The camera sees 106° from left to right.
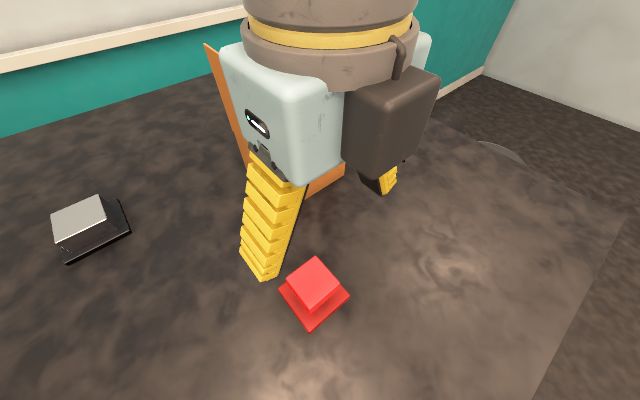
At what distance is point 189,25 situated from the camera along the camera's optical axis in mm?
783

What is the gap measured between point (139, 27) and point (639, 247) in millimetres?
2506

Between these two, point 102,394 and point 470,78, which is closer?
point 102,394

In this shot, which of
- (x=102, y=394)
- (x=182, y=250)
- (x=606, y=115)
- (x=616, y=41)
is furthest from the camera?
(x=606, y=115)

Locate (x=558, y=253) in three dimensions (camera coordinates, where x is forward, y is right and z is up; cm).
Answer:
(37.3, 36.5, -8.2)

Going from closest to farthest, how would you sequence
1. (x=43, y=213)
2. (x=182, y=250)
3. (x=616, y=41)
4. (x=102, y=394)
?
1. (x=102, y=394)
2. (x=182, y=250)
3. (x=43, y=213)
4. (x=616, y=41)

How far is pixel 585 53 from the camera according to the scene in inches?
79.05

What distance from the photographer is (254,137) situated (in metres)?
0.116

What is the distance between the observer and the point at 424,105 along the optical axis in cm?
9.1

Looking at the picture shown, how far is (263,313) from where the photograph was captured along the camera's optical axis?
32.1 centimetres

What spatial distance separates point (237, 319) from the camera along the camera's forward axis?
12.47 inches

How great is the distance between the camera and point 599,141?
1923 mm

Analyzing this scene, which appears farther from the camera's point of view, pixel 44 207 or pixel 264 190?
pixel 44 207

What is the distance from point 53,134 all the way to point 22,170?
119 millimetres

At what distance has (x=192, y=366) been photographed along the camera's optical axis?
285 mm

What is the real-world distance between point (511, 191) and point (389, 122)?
0.496 metres

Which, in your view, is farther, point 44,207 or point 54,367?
point 44,207

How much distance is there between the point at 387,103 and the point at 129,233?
1.523 ft

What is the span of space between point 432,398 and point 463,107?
2.536 m

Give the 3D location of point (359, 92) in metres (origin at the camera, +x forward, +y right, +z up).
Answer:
(0.083, 0.014, 0.037)

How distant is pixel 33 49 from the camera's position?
0.622 meters

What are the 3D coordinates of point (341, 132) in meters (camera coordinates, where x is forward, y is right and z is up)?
(0.102, 0.009, 0.028)

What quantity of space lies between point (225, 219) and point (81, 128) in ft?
1.579
